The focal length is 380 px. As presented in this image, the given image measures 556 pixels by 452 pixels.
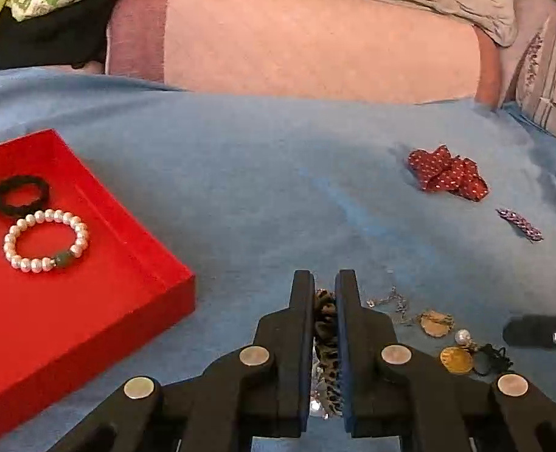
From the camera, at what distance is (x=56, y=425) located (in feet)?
0.512

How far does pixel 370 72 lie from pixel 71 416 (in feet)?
2.142

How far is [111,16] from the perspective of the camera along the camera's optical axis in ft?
1.672

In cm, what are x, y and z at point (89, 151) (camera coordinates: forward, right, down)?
(36.0, -20.5, -7.4)

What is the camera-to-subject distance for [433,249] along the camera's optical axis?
0.321m

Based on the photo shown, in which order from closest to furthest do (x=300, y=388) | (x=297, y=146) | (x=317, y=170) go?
1. (x=300, y=388)
2. (x=317, y=170)
3. (x=297, y=146)

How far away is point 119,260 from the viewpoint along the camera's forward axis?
0.848ft

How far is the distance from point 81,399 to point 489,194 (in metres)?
0.466

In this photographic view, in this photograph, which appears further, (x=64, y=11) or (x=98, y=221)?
(x=64, y=11)

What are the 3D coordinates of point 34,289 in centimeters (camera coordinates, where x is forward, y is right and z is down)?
(21.7, -16.9, 4.8)

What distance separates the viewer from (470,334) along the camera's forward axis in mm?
246

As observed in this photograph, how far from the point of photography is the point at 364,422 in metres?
0.068

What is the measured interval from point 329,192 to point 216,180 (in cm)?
11.2

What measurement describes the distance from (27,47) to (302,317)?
0.649m

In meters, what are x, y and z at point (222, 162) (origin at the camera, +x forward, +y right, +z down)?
(0.385, -0.058, -0.066)

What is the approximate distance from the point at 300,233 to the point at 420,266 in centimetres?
10.7

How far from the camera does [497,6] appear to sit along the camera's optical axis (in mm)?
616

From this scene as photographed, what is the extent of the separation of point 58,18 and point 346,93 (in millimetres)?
528

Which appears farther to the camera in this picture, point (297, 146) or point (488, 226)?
point (297, 146)

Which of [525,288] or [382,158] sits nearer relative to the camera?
[525,288]

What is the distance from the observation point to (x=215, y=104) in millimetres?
506

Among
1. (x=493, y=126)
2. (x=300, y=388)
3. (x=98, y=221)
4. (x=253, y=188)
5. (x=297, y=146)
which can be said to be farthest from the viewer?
(x=493, y=126)

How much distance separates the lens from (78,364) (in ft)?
0.560
